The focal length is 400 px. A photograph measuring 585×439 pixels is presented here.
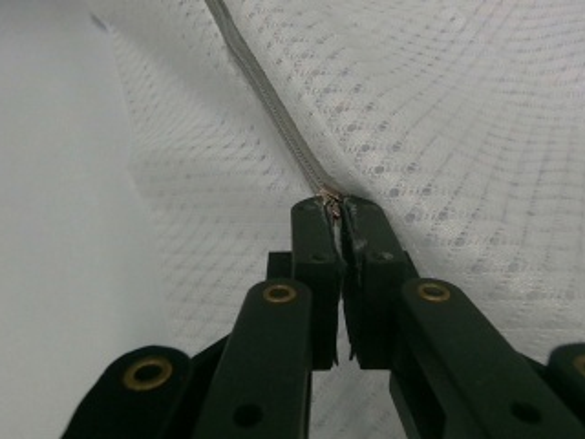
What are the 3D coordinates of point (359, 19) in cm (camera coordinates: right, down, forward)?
(3.2, -9.4, 18.5)

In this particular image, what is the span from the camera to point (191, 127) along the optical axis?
0.177 meters

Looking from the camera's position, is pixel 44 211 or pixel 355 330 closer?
pixel 355 330

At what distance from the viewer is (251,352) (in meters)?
0.057

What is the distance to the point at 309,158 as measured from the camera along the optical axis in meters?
0.113

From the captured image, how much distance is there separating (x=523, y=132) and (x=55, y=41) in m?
0.258

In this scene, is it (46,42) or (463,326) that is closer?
(463,326)

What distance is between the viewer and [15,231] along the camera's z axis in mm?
186

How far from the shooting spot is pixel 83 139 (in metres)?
0.201

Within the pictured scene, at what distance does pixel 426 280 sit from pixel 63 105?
21.6 cm

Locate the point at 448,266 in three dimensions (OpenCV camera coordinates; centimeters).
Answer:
(4.2, 1.3, 10.5)

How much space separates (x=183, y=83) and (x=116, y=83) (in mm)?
52

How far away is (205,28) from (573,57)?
0.471 feet

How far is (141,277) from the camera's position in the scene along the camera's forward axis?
15.9 cm

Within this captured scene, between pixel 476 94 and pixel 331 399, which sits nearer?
pixel 331 399

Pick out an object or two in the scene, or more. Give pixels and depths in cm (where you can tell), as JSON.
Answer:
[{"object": "mesh", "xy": [518, 138]}, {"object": "zipper", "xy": [269, 101], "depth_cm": 12.5}]

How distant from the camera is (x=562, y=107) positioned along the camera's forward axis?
0.145 metres

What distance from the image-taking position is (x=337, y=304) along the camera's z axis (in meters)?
0.077
